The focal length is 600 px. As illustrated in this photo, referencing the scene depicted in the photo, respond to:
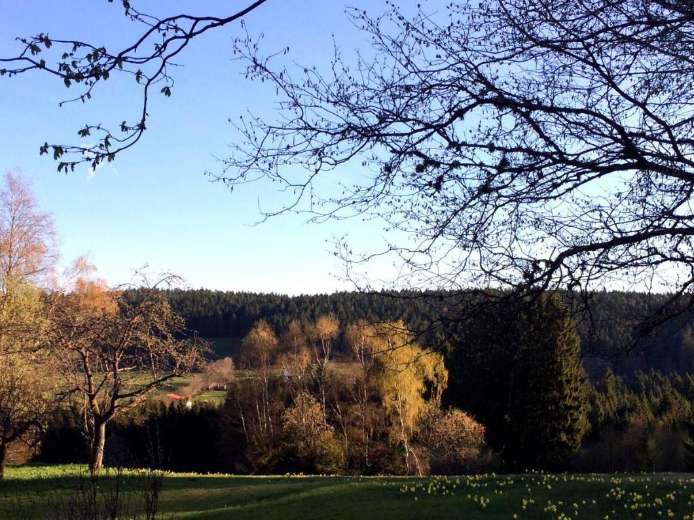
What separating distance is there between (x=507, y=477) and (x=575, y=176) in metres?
11.2

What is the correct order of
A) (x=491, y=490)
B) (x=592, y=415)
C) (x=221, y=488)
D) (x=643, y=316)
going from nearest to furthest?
(x=643, y=316), (x=491, y=490), (x=221, y=488), (x=592, y=415)

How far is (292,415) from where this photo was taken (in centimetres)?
2974

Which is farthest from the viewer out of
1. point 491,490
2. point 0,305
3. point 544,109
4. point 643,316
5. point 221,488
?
point 0,305

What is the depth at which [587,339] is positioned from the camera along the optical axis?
4.98 metres

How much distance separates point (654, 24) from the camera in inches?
154

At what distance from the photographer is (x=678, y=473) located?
50.6 feet

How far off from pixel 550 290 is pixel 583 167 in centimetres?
93

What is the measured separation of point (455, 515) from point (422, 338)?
6.98 meters

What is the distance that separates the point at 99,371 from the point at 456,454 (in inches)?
745

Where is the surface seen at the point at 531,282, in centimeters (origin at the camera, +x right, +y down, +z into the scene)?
(128, 15, 414)

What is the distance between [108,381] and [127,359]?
804mm

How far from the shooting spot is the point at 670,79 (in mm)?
4603

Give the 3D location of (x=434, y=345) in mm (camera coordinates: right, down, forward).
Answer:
(671, 654, 4583)

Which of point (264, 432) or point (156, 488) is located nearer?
point (156, 488)

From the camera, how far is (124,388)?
16705 millimetres

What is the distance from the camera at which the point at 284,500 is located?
1310 centimetres

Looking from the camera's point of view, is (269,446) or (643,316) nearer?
(643,316)

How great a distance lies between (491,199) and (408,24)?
140 cm

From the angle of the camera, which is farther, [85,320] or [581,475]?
[85,320]

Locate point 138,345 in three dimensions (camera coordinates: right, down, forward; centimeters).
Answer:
(-576, 235, 1647)

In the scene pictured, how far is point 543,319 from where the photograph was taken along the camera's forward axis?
15.0 ft

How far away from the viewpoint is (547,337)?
4640 millimetres
